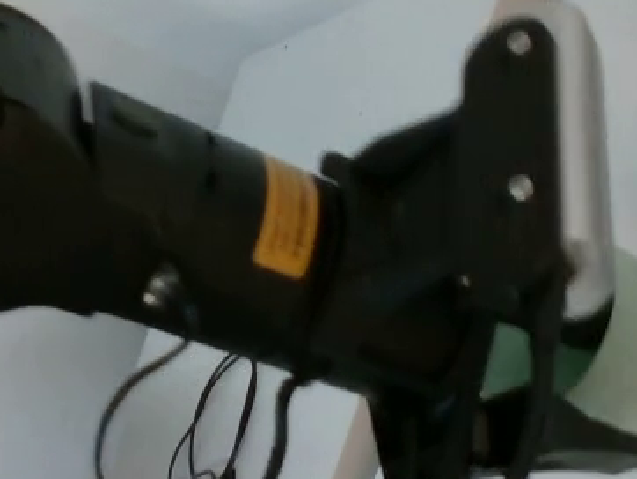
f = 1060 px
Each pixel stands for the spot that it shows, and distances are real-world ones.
The distance from the point at (x=118, y=259) to the point at (x=358, y=103) is 688 millimeters.
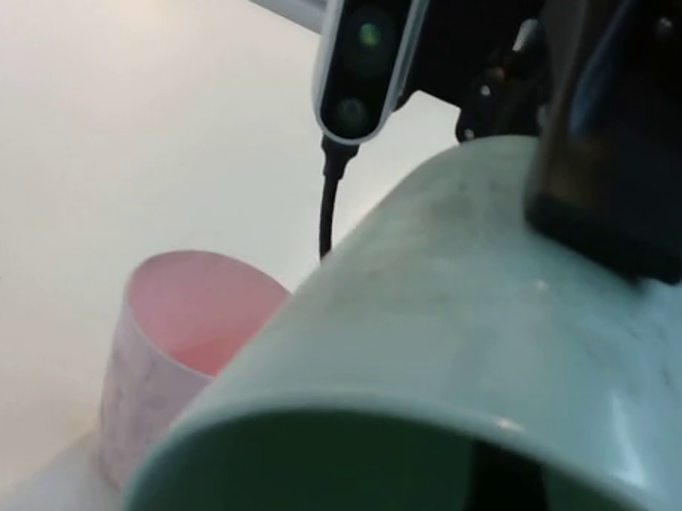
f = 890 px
The distance from the point at (x=257, y=123) to the pink cup located at (x=189, y=343) is 390 millimeters.
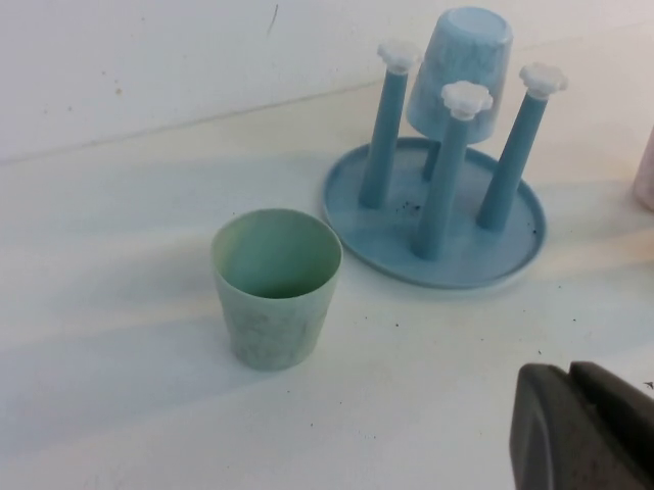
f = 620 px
The distance from the point at (x=473, y=429) to the cup stand located at (x=442, y=259) is 150 millimeters.
